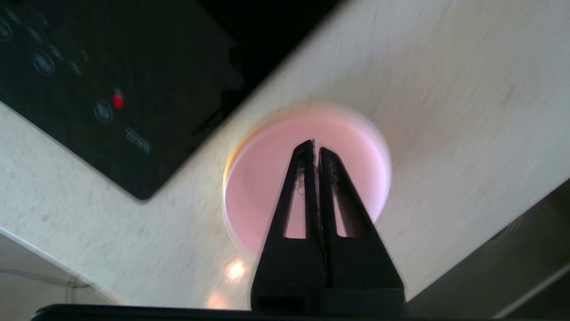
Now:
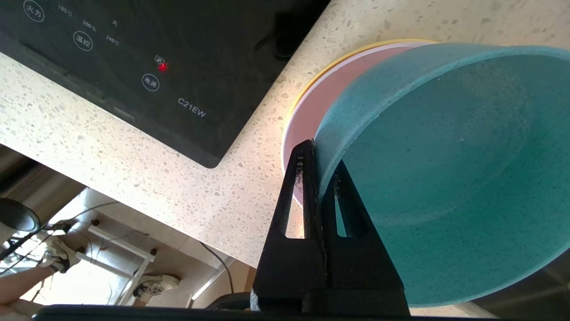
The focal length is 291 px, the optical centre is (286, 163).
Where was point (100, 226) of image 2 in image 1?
out of view
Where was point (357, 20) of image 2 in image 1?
[290, 94]
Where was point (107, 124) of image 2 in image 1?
[35, 145]
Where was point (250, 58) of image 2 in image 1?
[203, 107]
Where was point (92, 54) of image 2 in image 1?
[50, 78]
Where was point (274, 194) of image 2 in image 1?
[201, 236]
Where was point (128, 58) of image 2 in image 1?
[86, 86]
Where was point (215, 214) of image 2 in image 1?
[133, 256]
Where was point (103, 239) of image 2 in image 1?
out of view
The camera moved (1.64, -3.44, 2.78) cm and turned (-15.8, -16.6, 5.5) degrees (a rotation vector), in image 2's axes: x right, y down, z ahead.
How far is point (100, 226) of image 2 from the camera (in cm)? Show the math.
Match in image 1: out of view, so can't triangulate
Estimated depth ~ 138.2 cm
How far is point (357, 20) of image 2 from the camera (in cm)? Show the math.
Match in image 1: (290, 94)
Lens distortion: small
Corrected for the turn = (290, 94) rotated by (15.8, 16.6, -5.5) degrees = (371, -10)
Shift in y = -10 - 20 = -30 px
Pixels from centre = -10 - 163 = -173 px
Depth = (focal length * move down - pixels from centre * move ahead) / shift = (291 * (-3.44) - (-173) * 2.78) / (-30) = (-1001.04 - (-480.94)) / (-30) = -520.1 / (-30) = 17.3 cm
